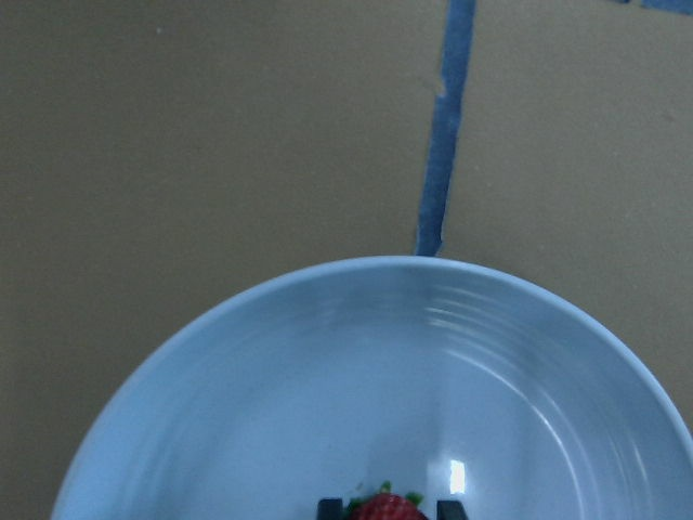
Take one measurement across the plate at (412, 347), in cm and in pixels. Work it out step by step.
Physical span ≈ 15.7 cm
Edge pixels: (120, 388), (662, 388)
Span in pixels = 662 − 120 = 542 px
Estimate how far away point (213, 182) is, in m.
0.165
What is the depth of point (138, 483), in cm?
14.9
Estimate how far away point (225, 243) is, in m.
0.165
